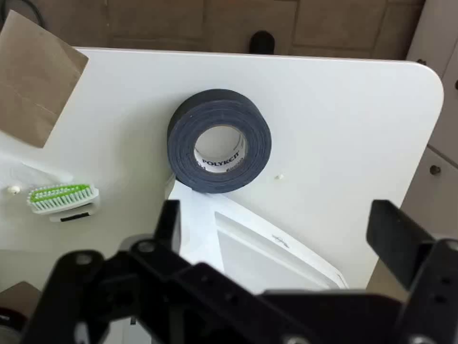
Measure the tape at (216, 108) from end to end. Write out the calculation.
Real size ≈ 15.0 cm
Edges: (167, 141), (271, 141)
Size in pixels = 271 − 167 = 104 px
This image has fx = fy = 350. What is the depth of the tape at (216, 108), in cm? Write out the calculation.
Distance from the camera = focal length × real size / size in pixels = 350 × 15.0 / 104 = 50.5 cm
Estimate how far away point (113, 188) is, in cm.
58.5
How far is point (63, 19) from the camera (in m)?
1.130
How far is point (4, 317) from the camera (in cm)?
65.5
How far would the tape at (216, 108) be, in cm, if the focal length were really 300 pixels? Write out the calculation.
Distance from the camera = focal length × real size / size in pixels = 300 × 15.0 / 104 = 43.3 cm
